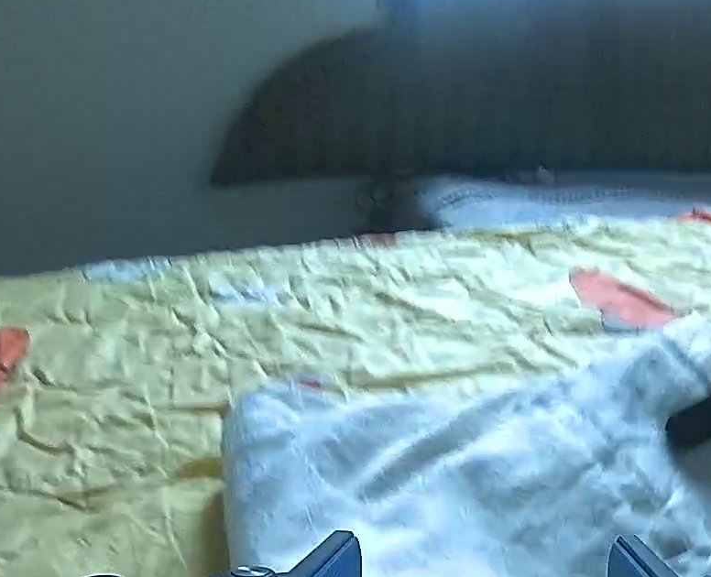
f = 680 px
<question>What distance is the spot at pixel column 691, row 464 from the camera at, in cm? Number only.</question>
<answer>25</answer>
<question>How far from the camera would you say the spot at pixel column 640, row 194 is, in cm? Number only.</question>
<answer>138</answer>
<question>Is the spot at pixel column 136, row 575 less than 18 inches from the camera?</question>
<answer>yep</answer>
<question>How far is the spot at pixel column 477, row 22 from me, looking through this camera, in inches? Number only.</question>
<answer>58</answer>
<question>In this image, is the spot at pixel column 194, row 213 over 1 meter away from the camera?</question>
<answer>yep</answer>
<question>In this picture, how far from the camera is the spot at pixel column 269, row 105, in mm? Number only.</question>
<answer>1463</answer>
